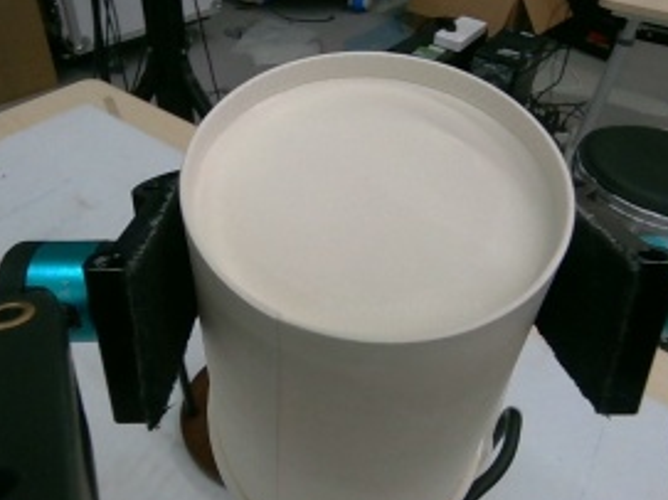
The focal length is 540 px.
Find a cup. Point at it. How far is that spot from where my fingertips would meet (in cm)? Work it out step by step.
Where the fingertips would meet: at (357, 267), depth ≈ 11.2 cm
Cup: at (373, 299), depth ≈ 7.7 cm
Ahead = object depth − fingertip depth = 7.7 − 11.2 = -3.5 cm
Right of the fingertips ≈ 0.0 cm
Down from the fingertips ≈ 0.3 cm
Distance = √(ahead² + right² + down²) = √((-3.5)² + 0.0² + 0.3²) = 3.5 cm
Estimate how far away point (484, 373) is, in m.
0.081
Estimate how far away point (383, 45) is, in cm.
250.9
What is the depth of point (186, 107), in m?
1.566
